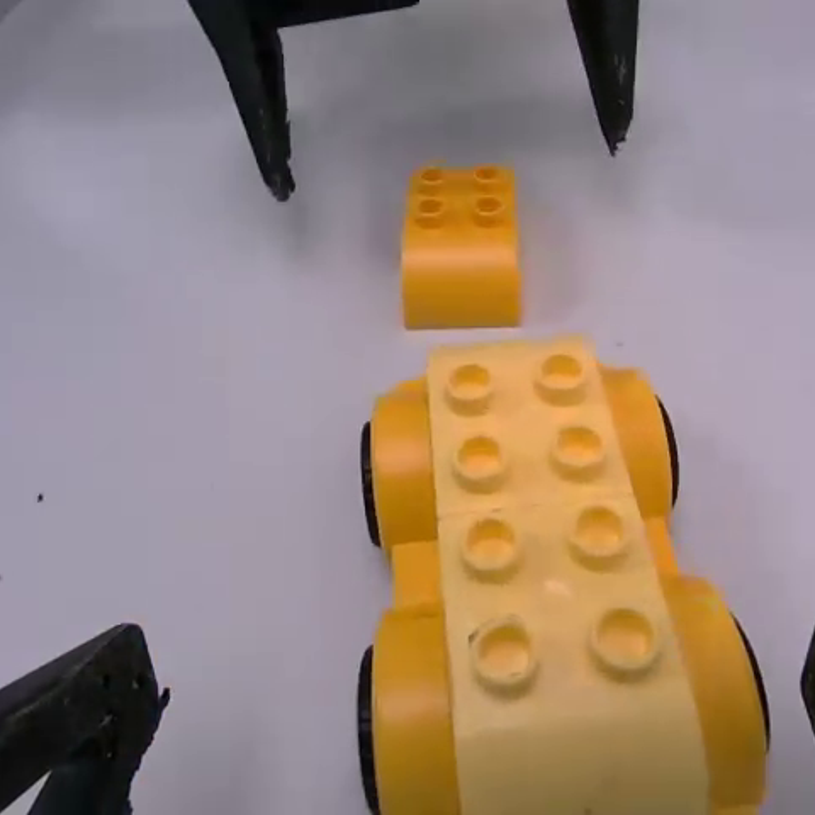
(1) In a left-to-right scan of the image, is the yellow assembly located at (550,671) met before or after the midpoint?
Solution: after
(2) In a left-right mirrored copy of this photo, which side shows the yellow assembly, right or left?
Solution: left
